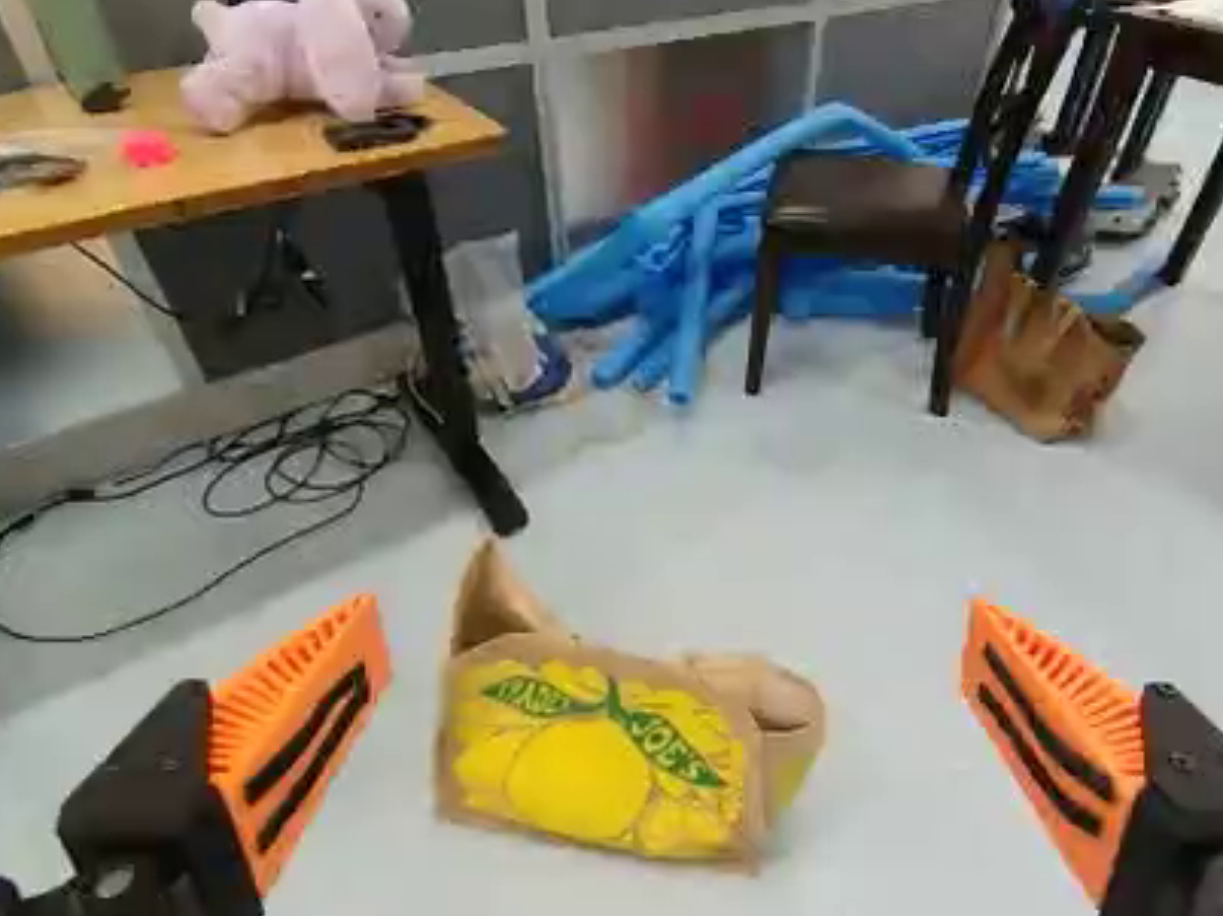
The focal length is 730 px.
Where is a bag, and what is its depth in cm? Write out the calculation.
Position in the image: (1041, 360)
Edge pixels: (992, 410), (1067, 299)
Size in the image = √((1067 − 992)² + (410 − 299)²) = 134 px
Real size ≈ 29.3 cm
Distance from the camera = focal length × real size / size in the image = 730 × 29.3 / 134 = 159.6 cm
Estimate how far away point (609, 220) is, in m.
1.925
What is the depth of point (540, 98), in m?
1.635
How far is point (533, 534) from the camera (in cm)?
138.7
